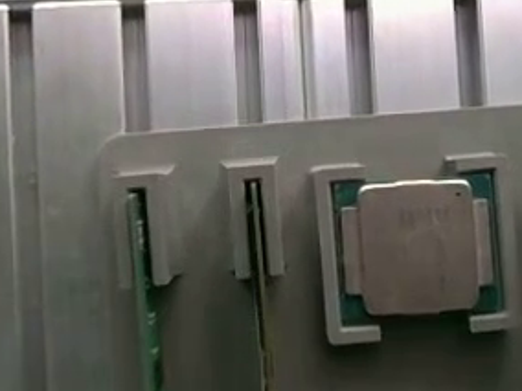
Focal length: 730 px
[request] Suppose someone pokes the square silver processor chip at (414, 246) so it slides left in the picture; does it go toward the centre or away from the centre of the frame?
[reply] Toward the centre
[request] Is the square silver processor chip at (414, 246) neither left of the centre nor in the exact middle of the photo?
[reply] Yes
